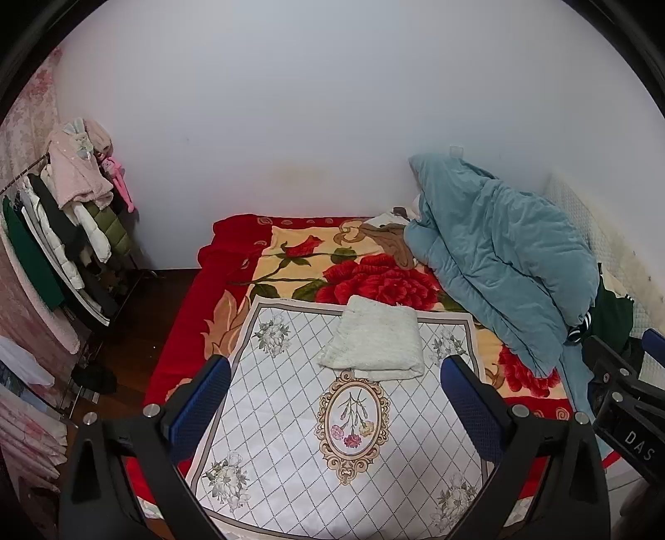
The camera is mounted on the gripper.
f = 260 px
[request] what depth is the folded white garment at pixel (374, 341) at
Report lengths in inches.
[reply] 31.0
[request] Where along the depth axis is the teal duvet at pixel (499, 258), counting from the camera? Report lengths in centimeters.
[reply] 78.0
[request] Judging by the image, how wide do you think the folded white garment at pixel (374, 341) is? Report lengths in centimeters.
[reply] 29.2
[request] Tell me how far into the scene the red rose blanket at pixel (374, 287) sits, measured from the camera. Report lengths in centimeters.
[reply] 97.0
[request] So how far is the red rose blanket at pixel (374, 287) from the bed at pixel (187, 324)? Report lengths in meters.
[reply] 0.729
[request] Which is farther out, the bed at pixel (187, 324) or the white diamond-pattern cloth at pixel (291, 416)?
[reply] bed
